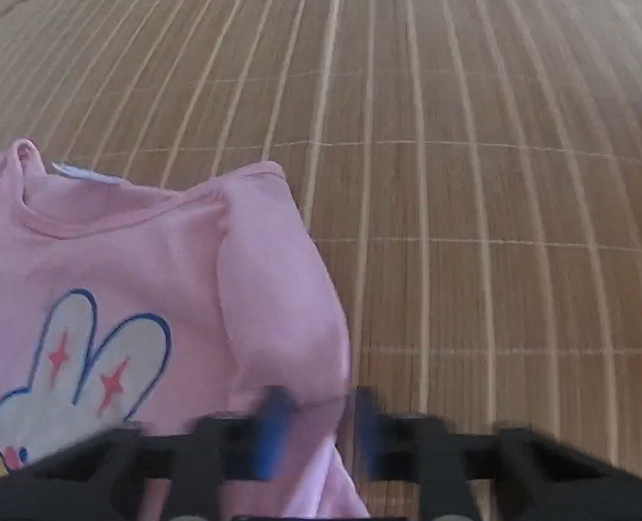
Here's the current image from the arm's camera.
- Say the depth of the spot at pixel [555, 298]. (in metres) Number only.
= 0.175
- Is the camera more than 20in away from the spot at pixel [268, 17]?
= no
